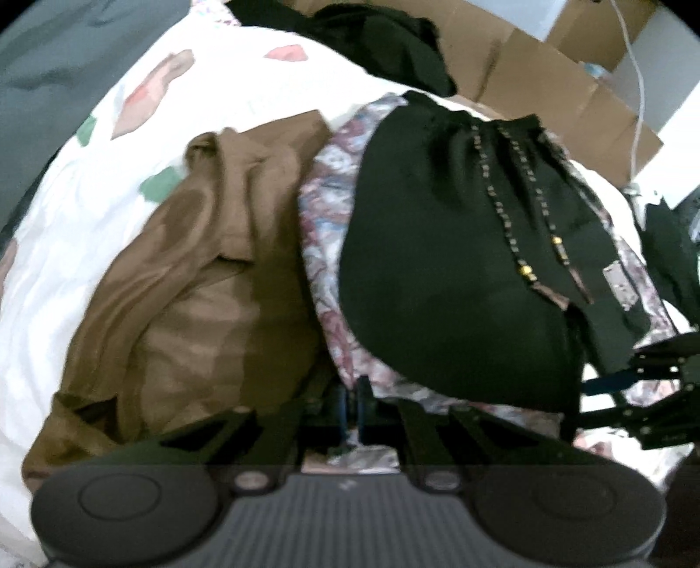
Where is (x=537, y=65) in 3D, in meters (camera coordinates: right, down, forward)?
(0.381, -0.488, 0.439)

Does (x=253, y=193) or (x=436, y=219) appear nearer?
(x=253, y=193)

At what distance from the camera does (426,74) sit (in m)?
0.461

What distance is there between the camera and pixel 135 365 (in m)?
0.191

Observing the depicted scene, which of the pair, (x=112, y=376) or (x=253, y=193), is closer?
(x=112, y=376)

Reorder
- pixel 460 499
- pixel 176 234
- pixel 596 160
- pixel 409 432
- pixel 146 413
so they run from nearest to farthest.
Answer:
pixel 460 499
pixel 409 432
pixel 146 413
pixel 176 234
pixel 596 160

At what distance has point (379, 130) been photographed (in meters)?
0.338

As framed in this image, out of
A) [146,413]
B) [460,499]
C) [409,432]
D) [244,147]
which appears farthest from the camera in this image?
[244,147]

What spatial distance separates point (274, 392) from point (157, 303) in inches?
4.20

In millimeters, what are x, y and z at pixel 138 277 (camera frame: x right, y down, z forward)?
(-158, -20, 203)

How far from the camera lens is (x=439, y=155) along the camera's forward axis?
1.252ft

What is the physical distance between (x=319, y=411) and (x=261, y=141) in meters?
0.328

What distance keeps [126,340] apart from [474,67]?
743 mm

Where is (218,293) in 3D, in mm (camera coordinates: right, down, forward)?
(-97, -8, 226)

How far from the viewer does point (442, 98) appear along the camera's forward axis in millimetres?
490

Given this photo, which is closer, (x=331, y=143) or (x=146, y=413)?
(x=146, y=413)

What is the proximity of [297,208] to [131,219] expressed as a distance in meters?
0.172

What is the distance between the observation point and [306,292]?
249 millimetres

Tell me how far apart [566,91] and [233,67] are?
2.103 feet

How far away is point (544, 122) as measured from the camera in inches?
21.37

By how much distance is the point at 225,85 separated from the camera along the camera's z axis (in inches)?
13.00

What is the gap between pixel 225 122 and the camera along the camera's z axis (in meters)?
0.331

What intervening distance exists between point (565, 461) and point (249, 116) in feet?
1.396
